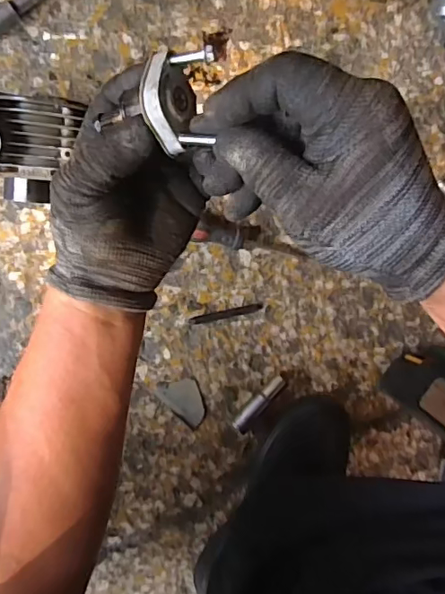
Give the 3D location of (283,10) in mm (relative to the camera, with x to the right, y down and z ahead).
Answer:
(66, -306, 543)

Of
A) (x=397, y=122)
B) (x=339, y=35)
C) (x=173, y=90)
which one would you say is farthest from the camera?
(x=339, y=35)

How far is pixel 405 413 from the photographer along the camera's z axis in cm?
63.8

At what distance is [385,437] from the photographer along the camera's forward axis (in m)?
0.64

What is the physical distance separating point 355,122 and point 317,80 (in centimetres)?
2.4

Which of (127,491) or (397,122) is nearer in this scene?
(397,122)

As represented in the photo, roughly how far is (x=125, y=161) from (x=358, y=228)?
12.1cm

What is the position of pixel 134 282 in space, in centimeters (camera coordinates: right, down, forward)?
(-5.4, -0.9, 31.2)

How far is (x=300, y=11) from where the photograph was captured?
0.55 meters

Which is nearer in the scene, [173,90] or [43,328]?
[173,90]

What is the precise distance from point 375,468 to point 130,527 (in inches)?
11.46

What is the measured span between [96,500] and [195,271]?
0.995ft

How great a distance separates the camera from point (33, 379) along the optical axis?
0.982 feet

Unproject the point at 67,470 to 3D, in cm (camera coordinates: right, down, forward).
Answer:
(-8.7, 9.7, 29.3)

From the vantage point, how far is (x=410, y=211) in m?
0.23

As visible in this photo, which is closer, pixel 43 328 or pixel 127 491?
pixel 43 328

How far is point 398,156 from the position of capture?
0.22 metres

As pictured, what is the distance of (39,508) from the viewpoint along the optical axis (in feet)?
0.93

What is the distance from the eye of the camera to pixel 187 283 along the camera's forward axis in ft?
1.86

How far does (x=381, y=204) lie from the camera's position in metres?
0.23

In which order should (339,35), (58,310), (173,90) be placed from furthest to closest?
1. (339,35)
2. (58,310)
3. (173,90)

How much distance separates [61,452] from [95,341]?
0.210 ft

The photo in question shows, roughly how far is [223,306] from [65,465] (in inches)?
12.18
